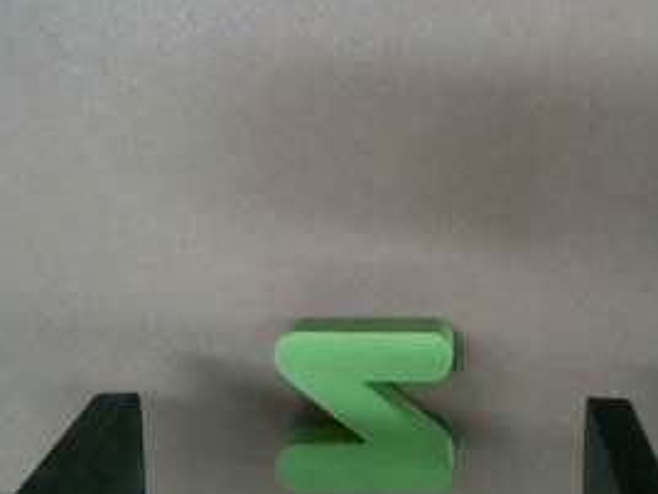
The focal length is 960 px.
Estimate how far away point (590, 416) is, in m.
0.146
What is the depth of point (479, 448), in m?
0.178
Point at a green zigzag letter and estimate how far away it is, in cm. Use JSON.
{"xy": [381, 446], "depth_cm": 17.2}
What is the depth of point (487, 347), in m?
0.177
